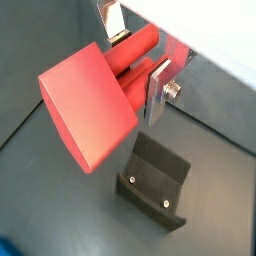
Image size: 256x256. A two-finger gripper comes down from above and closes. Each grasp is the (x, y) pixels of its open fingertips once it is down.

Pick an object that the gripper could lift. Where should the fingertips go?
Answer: [[141, 216], [148, 197]]

